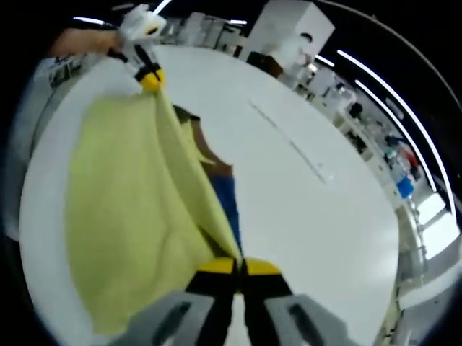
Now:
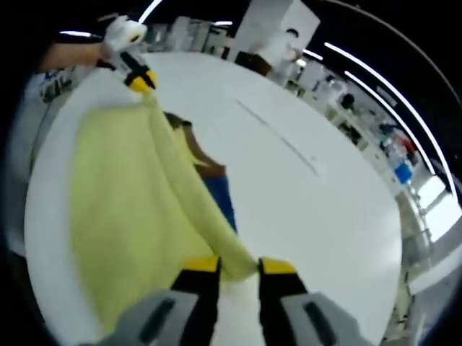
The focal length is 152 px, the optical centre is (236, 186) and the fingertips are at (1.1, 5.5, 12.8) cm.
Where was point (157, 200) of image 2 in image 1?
[157, 196]
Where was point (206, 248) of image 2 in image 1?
[208, 250]
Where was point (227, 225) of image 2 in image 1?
[231, 226]
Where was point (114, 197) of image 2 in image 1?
[112, 190]
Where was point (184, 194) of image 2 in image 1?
[188, 192]
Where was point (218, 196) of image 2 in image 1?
[223, 196]
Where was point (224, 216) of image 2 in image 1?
[228, 217]
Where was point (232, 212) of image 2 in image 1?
[236, 214]
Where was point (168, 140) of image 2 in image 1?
[175, 135]
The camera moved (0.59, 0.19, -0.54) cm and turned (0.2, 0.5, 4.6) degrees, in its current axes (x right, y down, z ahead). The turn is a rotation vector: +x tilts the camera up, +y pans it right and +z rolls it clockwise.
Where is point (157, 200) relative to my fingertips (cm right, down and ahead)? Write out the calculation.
Same point in image 1: (157, 196)
Lens distortion: small
Corrected for the turn = (157, 196) rotated by (-0.2, -0.5, -4.6) degrees = (156, 203)
Disparity in y = 203 - 200 = 3 px, too small to triangulate
Depth by eye ≈ 15.0 cm
Right of the camera ≈ -8.7 cm
Down from the camera ≈ 1.5 cm
From the fingertips = (right, down, depth) - fingertips = (-8.7, 1.5, 15.0) - (1.1, 5.5, 12.8) = (-9.8, -4.0, 2.2) cm
Would closing now pinch that exact spot? no
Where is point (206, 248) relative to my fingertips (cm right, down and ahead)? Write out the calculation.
Same point in image 1: (208, 250)
Lens distortion: small
Corrected for the turn = (208, 250) rotated by (-0.2, -0.5, -4.6) degrees = (212, 253)
Disparity in x = 212 - 206 = 6 px, too small to triangulate
Depth by eye ≈ 13.7 cm
Right of the camera ≈ -2.9 cm
Down from the camera ≈ 6.0 cm
From the fingertips = (right, down, depth) - fingertips = (-2.9, 6.0, 13.7) - (1.1, 5.5, 12.8) = (-4.0, 0.5, 0.9) cm
Would closing now pinch that exact spot? maybe
